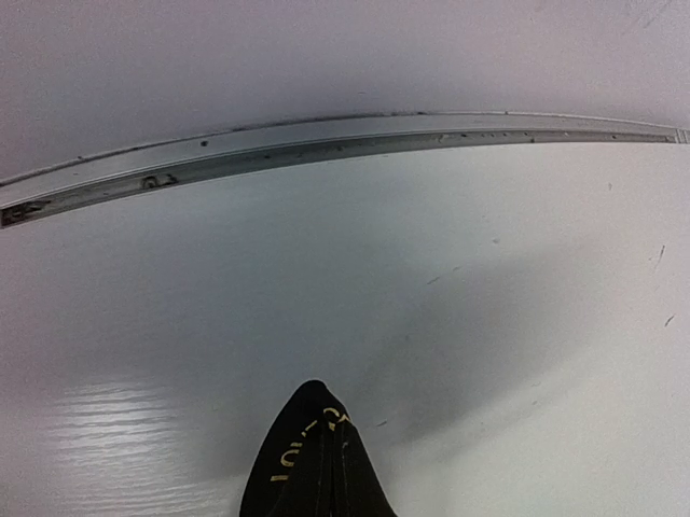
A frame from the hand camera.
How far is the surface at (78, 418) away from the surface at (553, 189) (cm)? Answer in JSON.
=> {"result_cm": 25.4}
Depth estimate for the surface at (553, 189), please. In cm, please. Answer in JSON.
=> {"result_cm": 18.0}
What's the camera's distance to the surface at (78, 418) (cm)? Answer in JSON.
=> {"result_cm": 10.9}
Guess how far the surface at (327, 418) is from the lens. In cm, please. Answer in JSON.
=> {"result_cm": 9.1}
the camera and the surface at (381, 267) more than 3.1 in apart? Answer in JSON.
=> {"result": true}
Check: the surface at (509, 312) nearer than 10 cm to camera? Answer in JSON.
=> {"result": false}
